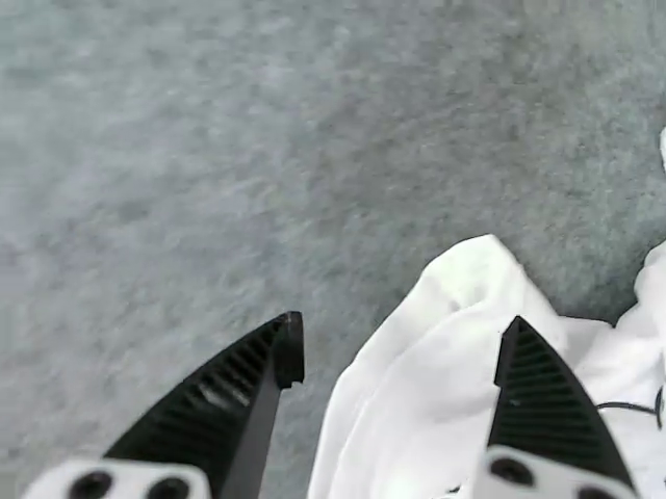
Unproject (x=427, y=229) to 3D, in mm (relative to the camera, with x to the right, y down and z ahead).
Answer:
(40, -6, 182)

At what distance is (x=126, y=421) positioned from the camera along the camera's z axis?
0.610ft

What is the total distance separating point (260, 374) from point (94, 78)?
125 millimetres

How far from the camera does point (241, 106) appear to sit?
0.171 meters

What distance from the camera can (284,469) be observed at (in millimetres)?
194

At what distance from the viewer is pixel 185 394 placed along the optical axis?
95 mm

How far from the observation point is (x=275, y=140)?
0.569ft

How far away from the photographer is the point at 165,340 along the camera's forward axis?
18.1 centimetres

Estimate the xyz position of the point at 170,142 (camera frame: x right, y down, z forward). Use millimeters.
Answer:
(-55, -37, 170)

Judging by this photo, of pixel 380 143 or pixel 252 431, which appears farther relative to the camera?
pixel 380 143

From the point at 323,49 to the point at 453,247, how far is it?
0.088 metres

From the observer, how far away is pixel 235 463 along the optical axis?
80mm

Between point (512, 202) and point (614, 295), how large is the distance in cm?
6.0

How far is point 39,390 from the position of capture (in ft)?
0.592

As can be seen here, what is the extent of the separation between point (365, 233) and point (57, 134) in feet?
0.379

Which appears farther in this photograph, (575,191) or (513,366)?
(575,191)

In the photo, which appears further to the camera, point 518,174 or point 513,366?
point 518,174
